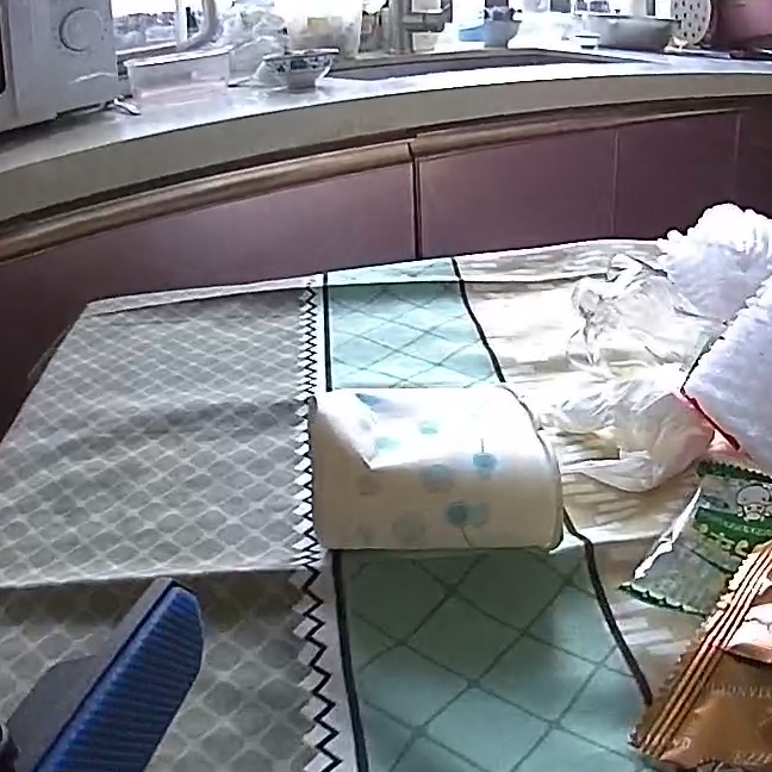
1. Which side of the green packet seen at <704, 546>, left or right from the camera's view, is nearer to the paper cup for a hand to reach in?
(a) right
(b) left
(b) left
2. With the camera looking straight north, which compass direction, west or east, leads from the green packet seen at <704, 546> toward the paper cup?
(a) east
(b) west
(b) west
